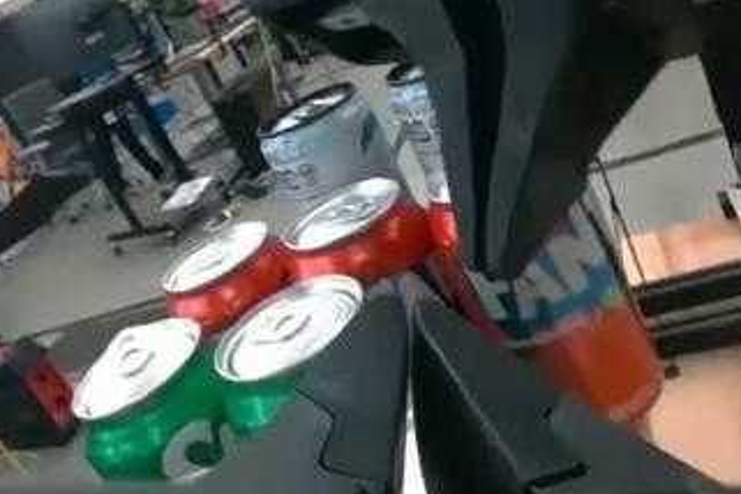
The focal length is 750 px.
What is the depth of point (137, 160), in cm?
446.3
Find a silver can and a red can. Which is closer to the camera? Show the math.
Silver can: at (324, 146), depth ≈ 34.5 cm
Red can: at (361, 236), depth ≈ 29.5 cm
Depths: 29.5 < 34.5
Closer: red can
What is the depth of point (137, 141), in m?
4.311
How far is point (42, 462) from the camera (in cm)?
262.9
